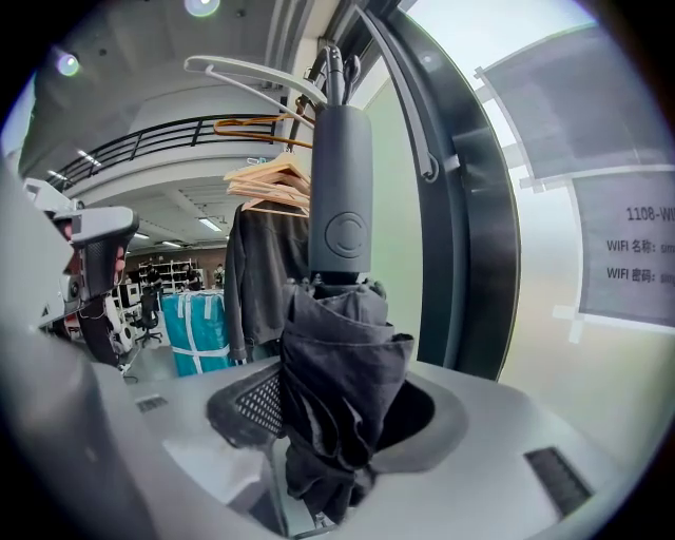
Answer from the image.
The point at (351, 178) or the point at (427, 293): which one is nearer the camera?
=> The point at (351, 178).
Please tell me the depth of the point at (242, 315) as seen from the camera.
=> ~60.4 cm.
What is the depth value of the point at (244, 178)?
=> ~38.4 cm.
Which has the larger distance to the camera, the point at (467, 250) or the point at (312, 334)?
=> The point at (467, 250).
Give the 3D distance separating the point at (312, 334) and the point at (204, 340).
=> ~135.7 cm.
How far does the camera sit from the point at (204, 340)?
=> ~91.3 cm.
